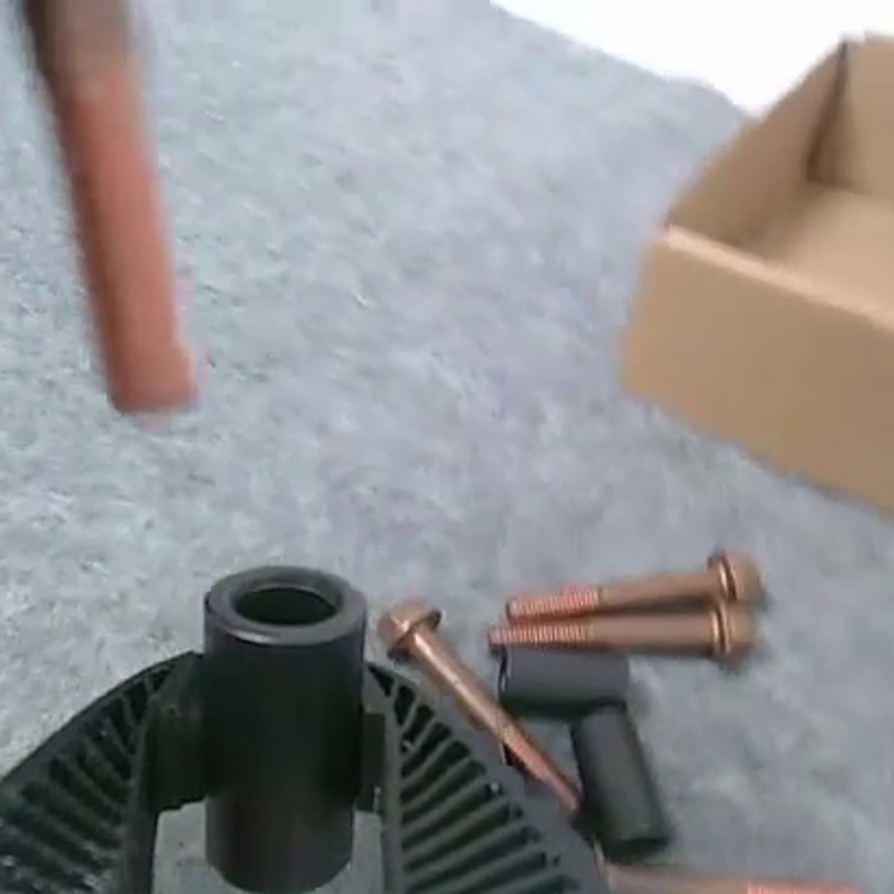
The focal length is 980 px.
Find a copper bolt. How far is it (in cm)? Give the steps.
Location: (718, 631)
Edges: (490, 631), (753, 631)
Apparent span = 753 - 490 = 263 px
Physical span: about 7.3 cm
Depth = focal length * physical span / apparent span = 980 * 7.3 / 263 = 27.2 cm
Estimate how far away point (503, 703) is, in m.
0.27
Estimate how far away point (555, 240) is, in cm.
42.1
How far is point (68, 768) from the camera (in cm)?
10.2
